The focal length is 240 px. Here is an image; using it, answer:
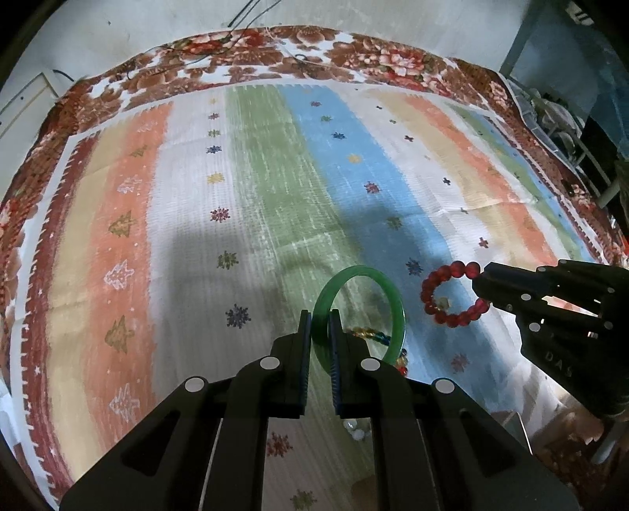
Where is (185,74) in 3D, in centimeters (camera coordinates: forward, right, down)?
(42.0, -35.1, -48.6)

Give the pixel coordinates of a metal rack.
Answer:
[566, 130]

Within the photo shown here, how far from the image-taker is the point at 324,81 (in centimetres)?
46.5

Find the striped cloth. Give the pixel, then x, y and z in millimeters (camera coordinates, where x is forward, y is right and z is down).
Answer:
(275, 177), at (286, -54, -102)

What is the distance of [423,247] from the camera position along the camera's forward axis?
10.54 inches

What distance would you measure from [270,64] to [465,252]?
2.129ft

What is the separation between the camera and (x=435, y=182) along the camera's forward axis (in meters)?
0.331

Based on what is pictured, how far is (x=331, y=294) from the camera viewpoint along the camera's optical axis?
129 millimetres

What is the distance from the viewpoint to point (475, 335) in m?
0.220

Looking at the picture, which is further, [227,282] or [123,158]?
[123,158]

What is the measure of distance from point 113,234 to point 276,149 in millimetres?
247

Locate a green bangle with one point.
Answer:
(397, 311)

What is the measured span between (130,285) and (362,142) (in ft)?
1.224

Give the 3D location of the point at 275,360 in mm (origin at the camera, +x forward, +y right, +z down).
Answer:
(77, -15, 35)

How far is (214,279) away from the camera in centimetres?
21.3

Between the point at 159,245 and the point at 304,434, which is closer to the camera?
the point at 304,434

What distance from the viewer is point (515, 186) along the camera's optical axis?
40.1cm

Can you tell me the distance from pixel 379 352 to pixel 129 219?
0.317 metres

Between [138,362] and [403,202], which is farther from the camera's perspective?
[403,202]

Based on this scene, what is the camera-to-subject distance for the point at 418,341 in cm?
21.4
